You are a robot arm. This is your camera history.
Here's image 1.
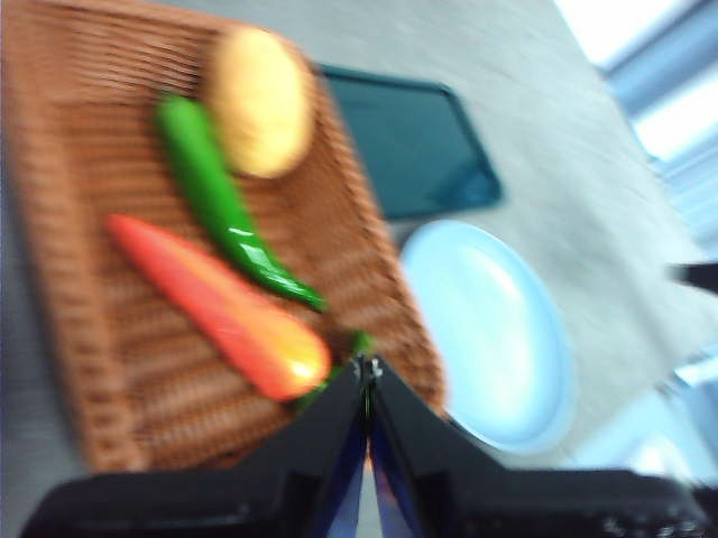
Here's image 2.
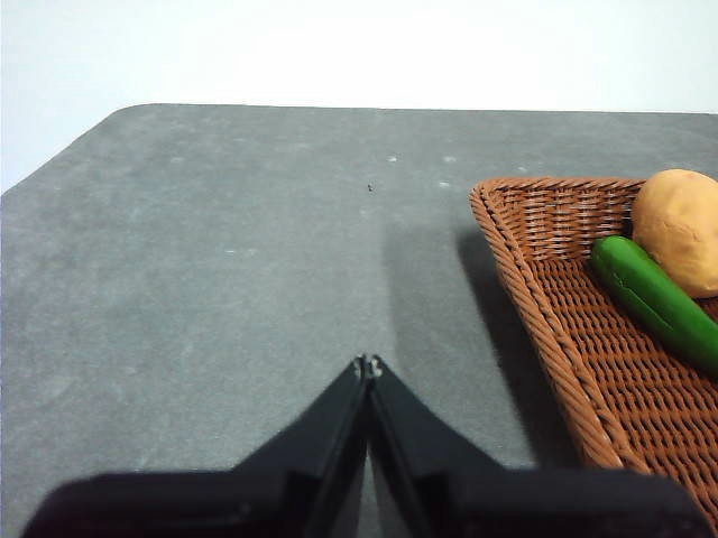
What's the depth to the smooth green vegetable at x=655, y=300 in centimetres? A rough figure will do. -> 30cm.
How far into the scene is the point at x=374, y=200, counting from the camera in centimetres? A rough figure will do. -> 49cm.
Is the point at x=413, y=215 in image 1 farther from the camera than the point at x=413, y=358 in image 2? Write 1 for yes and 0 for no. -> 1
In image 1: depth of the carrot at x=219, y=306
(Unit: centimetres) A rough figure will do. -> 27cm.
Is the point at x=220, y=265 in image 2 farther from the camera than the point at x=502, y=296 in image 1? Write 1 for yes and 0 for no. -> 0
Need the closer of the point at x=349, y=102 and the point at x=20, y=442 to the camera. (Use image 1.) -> The point at x=20, y=442.
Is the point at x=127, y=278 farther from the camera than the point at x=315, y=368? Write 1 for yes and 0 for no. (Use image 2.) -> 1
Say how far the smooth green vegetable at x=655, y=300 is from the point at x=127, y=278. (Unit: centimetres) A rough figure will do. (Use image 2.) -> 35cm.
